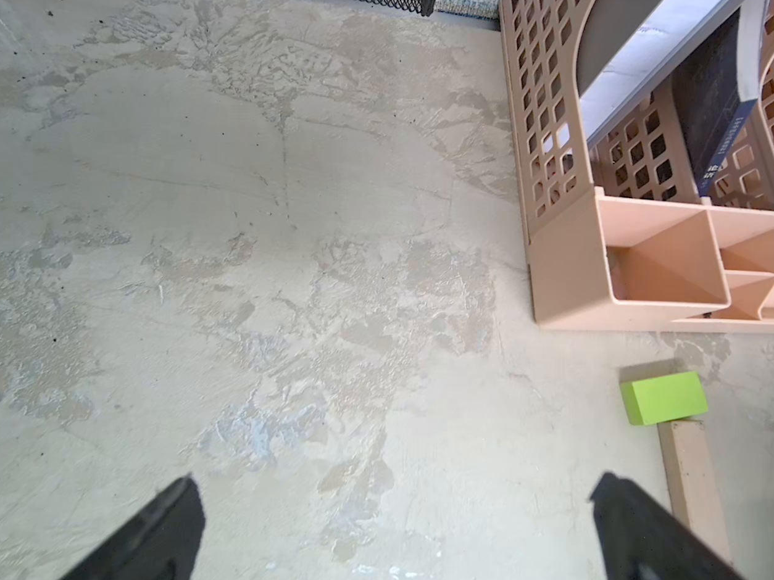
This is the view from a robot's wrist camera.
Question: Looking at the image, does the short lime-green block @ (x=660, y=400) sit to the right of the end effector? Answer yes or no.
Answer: yes

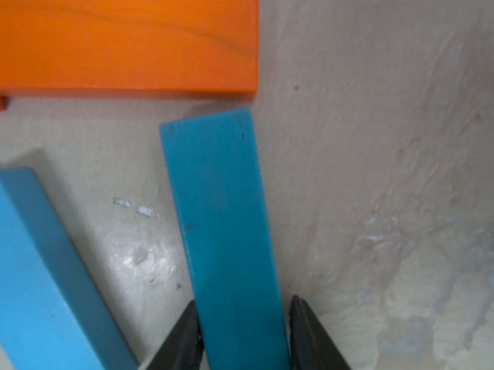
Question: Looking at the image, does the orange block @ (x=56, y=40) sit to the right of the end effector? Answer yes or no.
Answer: no

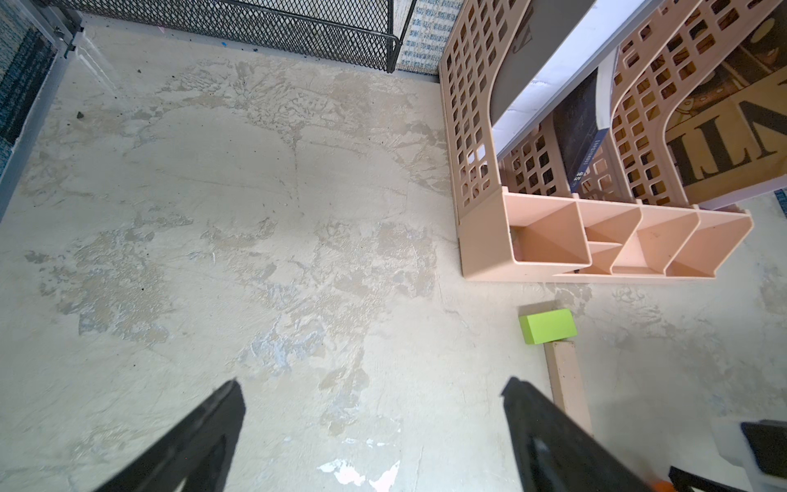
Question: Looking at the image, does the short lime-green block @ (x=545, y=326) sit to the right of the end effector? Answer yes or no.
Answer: yes

